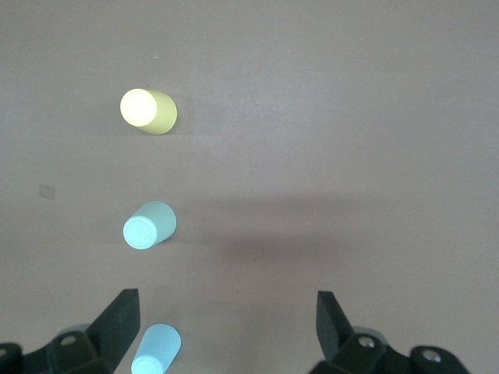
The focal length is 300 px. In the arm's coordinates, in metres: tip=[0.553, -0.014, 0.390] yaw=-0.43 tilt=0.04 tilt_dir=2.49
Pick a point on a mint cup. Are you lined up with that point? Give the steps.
Mint cup: at (149, 224)
Spot straight below the gripper: (251, 197)
Offset right in the picture ~ -0.162 m
Offset up in the picture ~ -0.030 m
Picture right, in the arm's axes = (cos(yaw), sin(yaw)) = (cos(-0.43), sin(-0.43)) = (0.909, -0.417)
Picture up, in the arm's axes = (-sin(yaw), cos(yaw)) = (0.417, 0.909)
Move = offset right * picture right + offset up * picture up = -0.162 * (0.909, -0.417) + (-0.030) * (0.417, 0.909) = (-0.160, 0.040) m
Target = tip + move = (0.553, -0.014) + (-0.160, 0.040) = (0.393, 0.026) m
Distance to move = sqrt((-0.160)**2 + 0.040**2) = 0.165 m
Lined up (within 0.02 m)? 0.165 >= 0.02, so no
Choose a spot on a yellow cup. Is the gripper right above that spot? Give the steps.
Yellow cup: at (149, 111)
Spot straight below the gripper: (251, 197)
Offset right in the picture ~ -0.147 m
Offset up in the picture ~ 0.144 m
Picture right, in the arm's axes = (cos(yaw), sin(yaw)) = (cos(-0.43), sin(-0.43)) = (0.909, -0.417)
Picture up, in the arm's axes = (-sin(yaw), cos(yaw)) = (0.417, 0.909)
Move = offset right * picture right + offset up * picture up = -0.147 * (0.909, -0.417) + 0.144 * (0.417, 0.909) = (-0.074, 0.192) m
Target = tip + move = (0.553, -0.014) + (-0.074, 0.192) = (0.479, 0.178) m
Distance to move = sqrt((-0.074)**2 + 0.192**2) = 0.206 m
Lined up (within 0.02 m)? 0.206 >= 0.02, so no
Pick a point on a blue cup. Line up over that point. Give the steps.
Blue cup: at (157, 351)
Spot straight below the gripper: (251, 197)
Offset right in the picture ~ -0.161 m
Offset up in the picture ~ -0.249 m
Picture right, in the arm's axes = (cos(yaw), sin(yaw)) = (cos(-0.43), sin(-0.43)) = (0.909, -0.417)
Picture up, in the arm's axes = (-sin(yaw), cos(yaw)) = (0.417, 0.909)
Move = offset right * picture right + offset up * picture up = -0.161 * (0.909, -0.417) + (-0.249) * (0.417, 0.909) = (-0.250, -0.159) m
Target = tip + move = (0.553, -0.014) + (-0.250, -0.159) = (0.303, -0.173) m
Distance to move = sqrt((-0.250)**2 + (-0.159)**2) = 0.296 m
Lined up before moving (within 0.02 m)? 0.296 >= 0.02, so no
